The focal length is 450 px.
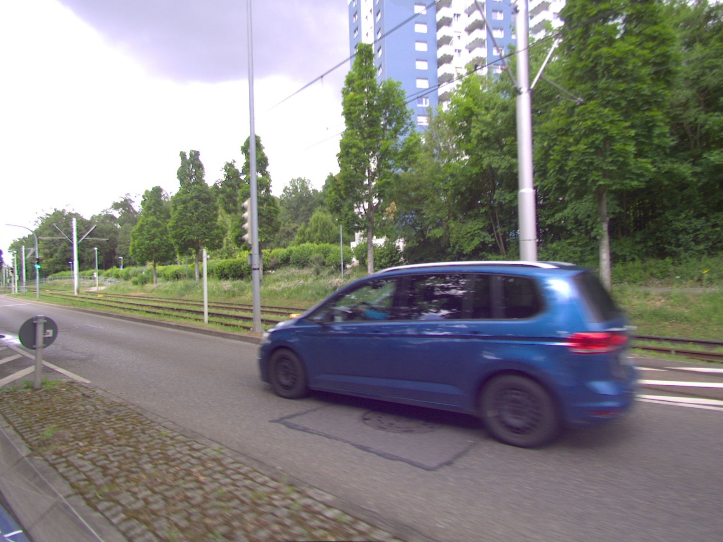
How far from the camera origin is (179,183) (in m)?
35.3

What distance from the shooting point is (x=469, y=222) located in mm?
22534

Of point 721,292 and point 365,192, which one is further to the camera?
point 365,192

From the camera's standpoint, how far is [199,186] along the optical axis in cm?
3490

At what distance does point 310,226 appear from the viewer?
67785mm

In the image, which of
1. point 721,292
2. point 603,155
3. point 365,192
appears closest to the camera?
point 721,292

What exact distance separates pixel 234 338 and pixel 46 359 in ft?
12.8

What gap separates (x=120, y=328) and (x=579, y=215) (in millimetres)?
16379

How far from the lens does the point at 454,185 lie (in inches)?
842

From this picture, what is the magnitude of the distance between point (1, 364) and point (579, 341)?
9830 mm

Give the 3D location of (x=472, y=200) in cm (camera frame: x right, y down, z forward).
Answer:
(545, -337, 2264)

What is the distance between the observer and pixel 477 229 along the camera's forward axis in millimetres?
21988

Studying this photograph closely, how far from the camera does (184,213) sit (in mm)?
33842

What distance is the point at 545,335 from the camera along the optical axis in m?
3.88

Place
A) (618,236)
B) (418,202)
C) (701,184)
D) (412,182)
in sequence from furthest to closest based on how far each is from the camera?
(418,202), (412,182), (618,236), (701,184)

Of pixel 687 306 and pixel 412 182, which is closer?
pixel 687 306

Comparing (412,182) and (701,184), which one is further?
(412,182)

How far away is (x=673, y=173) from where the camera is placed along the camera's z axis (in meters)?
15.9

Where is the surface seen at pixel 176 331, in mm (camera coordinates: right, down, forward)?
(-5487, 1743, 12986)

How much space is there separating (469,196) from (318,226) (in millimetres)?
45287

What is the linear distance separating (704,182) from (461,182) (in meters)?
8.98

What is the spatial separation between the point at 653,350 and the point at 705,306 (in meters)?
0.46

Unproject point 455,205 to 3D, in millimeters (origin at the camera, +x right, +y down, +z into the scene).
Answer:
(5197, -3578, 25492)
